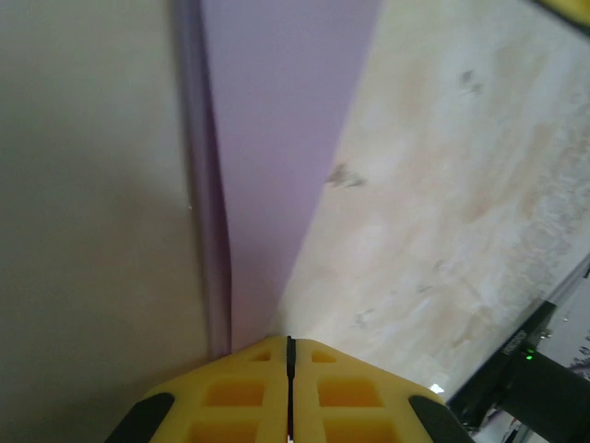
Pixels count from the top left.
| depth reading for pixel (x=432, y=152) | 10.7cm |
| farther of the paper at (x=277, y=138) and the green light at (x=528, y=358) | the green light |
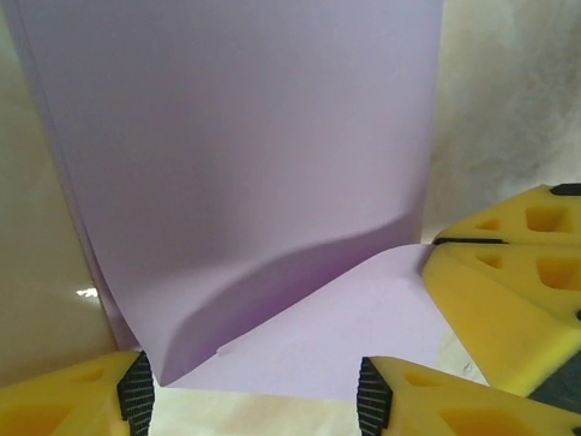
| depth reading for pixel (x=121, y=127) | 7.8cm |
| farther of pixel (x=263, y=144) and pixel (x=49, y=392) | pixel (x=263, y=144) |
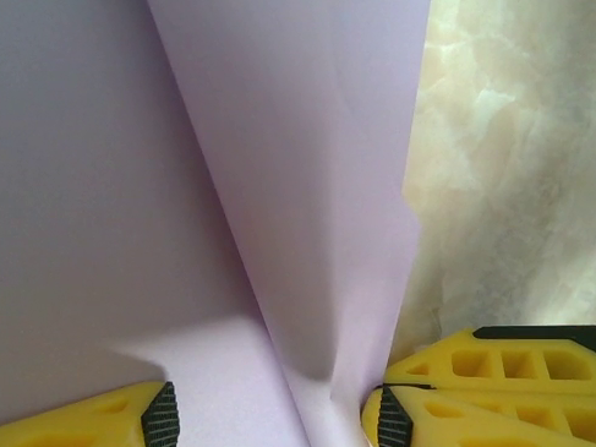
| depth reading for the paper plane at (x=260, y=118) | 8.6cm |
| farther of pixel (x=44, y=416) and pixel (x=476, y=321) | pixel (x=476, y=321) |
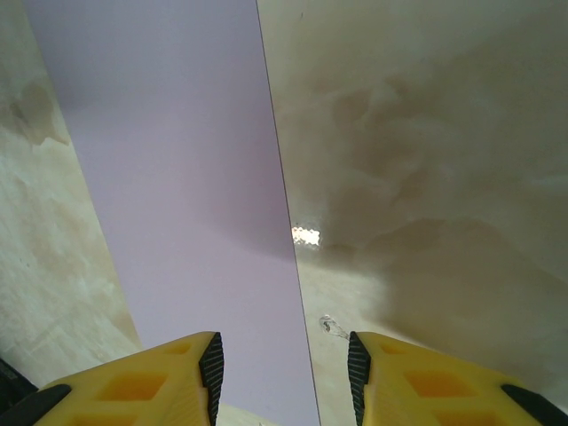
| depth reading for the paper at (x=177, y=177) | 12.3cm |
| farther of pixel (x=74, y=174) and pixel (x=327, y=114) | pixel (x=74, y=174) |
